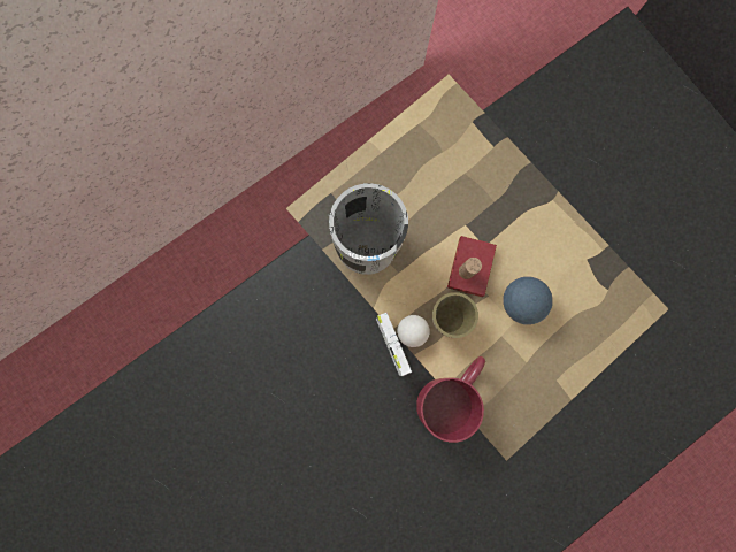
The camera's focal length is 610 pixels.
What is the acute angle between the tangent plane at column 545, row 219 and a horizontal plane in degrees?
roughly 0 degrees
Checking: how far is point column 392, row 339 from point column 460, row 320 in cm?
roughly 11 centimeters
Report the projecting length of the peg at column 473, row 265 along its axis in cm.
roughly 5 centimeters
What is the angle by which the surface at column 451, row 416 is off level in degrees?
roughly 0 degrees
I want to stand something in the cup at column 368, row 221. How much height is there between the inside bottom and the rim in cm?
roughly 12 centimeters
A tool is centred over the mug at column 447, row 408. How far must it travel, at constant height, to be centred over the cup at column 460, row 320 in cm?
roughly 11 centimeters
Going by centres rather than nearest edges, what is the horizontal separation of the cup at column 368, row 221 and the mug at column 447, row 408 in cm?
roughly 23 centimeters
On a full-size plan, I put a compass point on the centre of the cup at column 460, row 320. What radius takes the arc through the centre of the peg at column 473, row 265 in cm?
roughly 6 centimeters
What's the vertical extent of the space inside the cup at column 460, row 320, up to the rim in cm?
roughly 5 centimeters
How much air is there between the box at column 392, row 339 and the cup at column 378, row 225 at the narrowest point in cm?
roughly 5 centimeters
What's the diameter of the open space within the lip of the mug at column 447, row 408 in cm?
roughly 7 centimeters
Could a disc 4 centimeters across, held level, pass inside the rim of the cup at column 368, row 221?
yep
